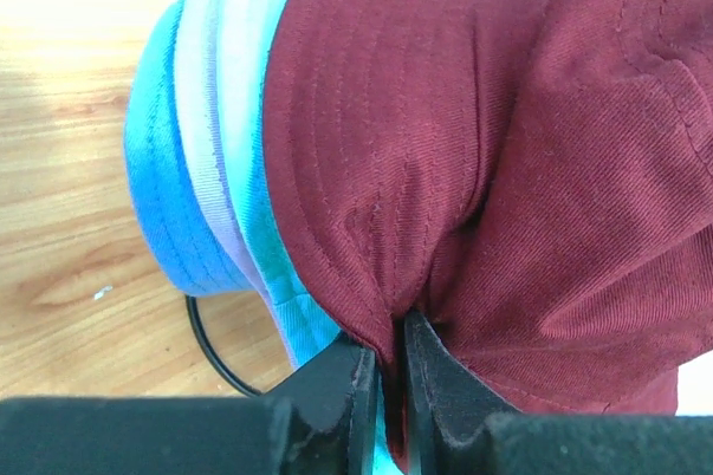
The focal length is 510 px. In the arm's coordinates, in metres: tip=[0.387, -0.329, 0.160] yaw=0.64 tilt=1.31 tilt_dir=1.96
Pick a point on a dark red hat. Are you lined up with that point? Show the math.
Dark red hat: at (561, 149)
Where the gripper would land, going straight down: (392, 321)
Offset right in the image ≈ -0.002 m
Offset up in the image ≈ 0.031 m
Image right, in the arm's axes = (cos(yaw), sin(yaw)) = (cos(0.64), sin(0.64)) = (0.802, 0.597)
Image up, in the arm's axes = (-sin(yaw), cos(yaw)) = (-0.597, 0.802)
Move = offset right × image right + offset up × image up = -0.002 × (0.802, 0.597) + 0.031 × (-0.597, 0.802) = (-0.020, 0.024) m
Goal = tip + move = (0.387, -0.329) + (-0.020, 0.024) = (0.367, -0.305) m
Distance to move = √((-0.020)² + 0.024²) = 0.031 m
Lined up (within 0.02 m)? 0.031 ≥ 0.02, so no
